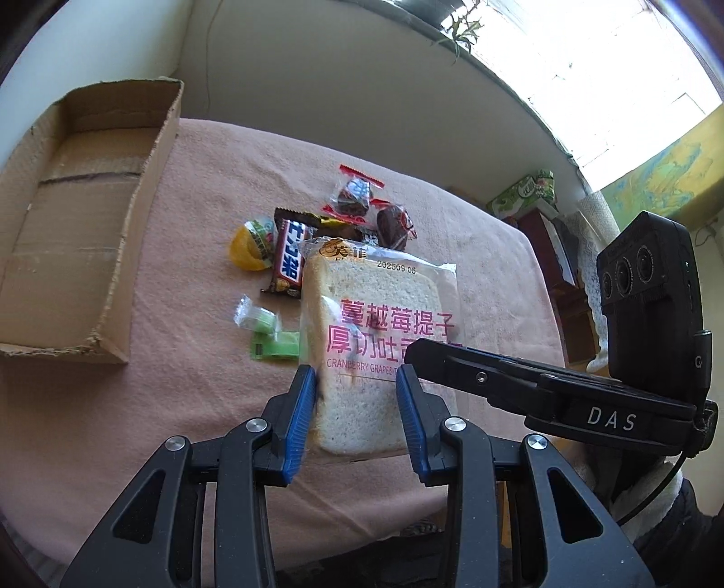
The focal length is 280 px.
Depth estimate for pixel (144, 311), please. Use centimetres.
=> 16.4 centimetres
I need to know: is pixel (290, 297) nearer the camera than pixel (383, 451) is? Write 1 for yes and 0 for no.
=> 0
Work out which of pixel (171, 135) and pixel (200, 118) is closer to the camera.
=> pixel (171, 135)
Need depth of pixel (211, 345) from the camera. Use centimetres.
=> 18.3 centimetres
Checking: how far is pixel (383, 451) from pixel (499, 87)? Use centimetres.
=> 87.9 centimetres
